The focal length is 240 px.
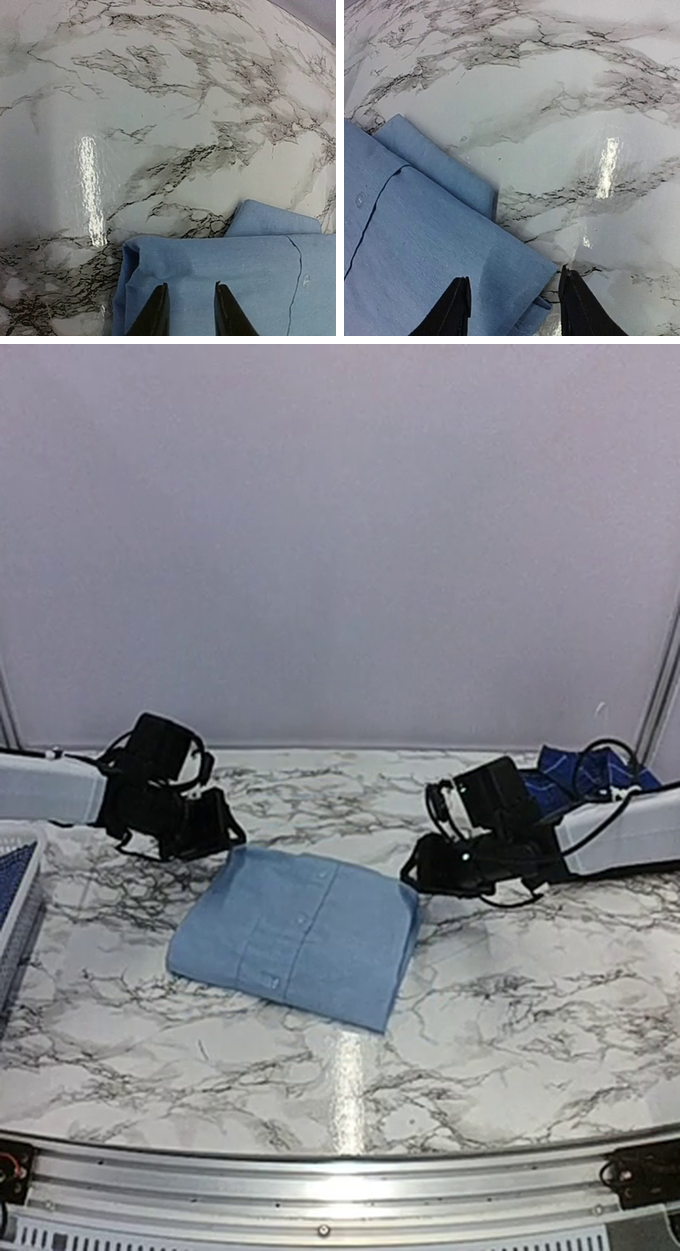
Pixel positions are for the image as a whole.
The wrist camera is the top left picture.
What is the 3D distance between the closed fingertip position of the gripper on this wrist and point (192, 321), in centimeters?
5.5

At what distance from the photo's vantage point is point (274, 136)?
0.703 ft

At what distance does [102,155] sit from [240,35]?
7.63 inches

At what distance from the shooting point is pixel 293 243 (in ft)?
0.577

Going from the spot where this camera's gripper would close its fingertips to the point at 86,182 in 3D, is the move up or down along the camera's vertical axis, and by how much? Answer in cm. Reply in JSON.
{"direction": "up", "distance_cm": 4.6}

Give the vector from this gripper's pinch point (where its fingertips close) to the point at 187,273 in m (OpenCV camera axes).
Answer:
(0.002, 0.009, 0.042)

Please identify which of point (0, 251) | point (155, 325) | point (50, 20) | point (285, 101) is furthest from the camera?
point (285, 101)

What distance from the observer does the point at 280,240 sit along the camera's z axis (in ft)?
0.559

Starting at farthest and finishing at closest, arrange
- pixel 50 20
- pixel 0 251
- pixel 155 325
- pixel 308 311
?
1. pixel 308 311
2. pixel 50 20
3. pixel 0 251
4. pixel 155 325

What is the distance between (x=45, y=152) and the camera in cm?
12.6

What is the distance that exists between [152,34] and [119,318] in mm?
204

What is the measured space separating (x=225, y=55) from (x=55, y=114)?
0.159 meters

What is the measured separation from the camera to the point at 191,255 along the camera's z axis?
136 millimetres

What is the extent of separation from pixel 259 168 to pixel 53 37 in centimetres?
19.6

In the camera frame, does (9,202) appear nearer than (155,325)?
No

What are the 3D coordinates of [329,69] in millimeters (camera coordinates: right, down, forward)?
(276, -175, 319)

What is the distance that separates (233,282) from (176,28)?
0.679 feet

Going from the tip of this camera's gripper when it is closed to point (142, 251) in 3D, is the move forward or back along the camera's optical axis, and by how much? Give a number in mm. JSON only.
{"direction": "forward", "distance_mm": 37}

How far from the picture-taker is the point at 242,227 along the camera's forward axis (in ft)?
0.569

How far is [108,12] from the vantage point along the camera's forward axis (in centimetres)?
15.5

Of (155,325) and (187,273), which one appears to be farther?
(187,273)

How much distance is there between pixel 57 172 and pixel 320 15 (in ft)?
1.571

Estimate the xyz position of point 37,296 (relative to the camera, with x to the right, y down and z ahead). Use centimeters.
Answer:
(-7.8, 7.4, 11.1)

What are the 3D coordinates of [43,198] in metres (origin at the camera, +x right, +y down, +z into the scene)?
(-0.072, 0.017, 0.122)

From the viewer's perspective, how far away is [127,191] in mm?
145

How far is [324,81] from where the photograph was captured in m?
0.298

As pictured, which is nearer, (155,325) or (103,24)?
(155,325)
